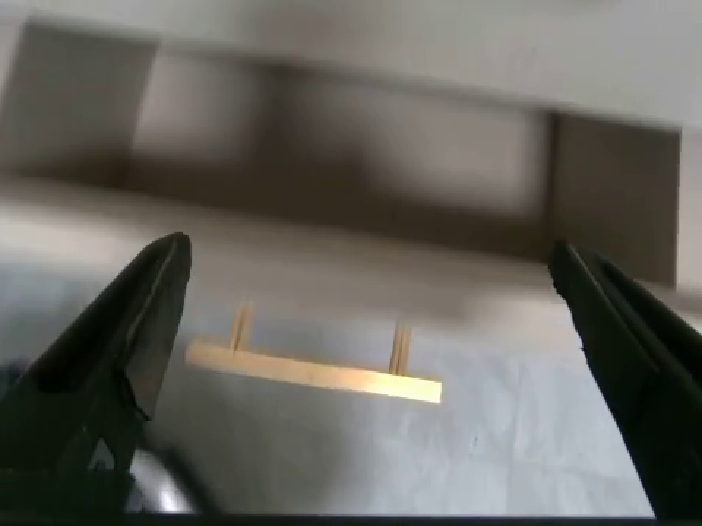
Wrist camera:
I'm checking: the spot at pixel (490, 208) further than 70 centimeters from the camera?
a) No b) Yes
a)
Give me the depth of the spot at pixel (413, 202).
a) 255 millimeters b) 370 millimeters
b)
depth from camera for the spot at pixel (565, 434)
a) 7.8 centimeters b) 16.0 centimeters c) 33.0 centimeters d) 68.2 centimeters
d)
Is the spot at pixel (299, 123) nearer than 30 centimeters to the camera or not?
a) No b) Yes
a)
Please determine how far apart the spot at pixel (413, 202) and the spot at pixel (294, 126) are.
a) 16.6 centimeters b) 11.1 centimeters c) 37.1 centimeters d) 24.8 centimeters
b)
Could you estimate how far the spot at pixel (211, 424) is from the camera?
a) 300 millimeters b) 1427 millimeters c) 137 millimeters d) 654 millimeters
d)
